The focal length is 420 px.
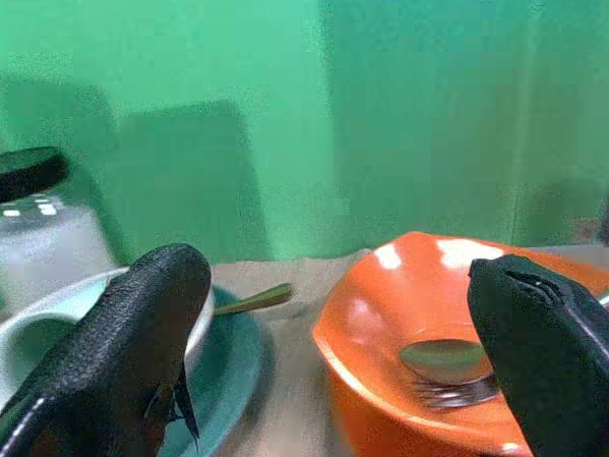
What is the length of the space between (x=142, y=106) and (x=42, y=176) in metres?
0.106

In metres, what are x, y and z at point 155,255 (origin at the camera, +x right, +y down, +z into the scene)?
(-0.031, 0.006, 0.085)

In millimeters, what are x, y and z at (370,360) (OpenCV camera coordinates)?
(43, 85, 266)

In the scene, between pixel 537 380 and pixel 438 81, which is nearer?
pixel 537 380

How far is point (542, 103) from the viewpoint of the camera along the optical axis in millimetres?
343

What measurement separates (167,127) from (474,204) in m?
0.299

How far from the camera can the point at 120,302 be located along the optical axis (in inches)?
2.72

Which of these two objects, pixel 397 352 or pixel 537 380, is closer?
pixel 537 380

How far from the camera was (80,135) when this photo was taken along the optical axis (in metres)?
0.403

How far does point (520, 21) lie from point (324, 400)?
1.044 feet

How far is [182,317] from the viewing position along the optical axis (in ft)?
0.275

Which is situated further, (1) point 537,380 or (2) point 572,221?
(2) point 572,221

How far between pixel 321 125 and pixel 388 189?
8.8 centimetres

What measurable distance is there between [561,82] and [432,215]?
0.496ft

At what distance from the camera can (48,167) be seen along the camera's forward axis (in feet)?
1.183

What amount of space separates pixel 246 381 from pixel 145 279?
0.210m

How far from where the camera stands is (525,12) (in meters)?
0.315

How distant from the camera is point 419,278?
319 millimetres

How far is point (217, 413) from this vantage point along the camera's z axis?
10.12 inches

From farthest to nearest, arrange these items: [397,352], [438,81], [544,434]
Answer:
[438,81] > [397,352] > [544,434]

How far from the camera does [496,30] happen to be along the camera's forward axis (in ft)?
1.059

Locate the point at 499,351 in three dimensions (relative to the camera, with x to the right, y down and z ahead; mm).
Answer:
(41, 26, 86)

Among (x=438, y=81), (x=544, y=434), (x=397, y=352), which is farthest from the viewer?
(x=438, y=81)
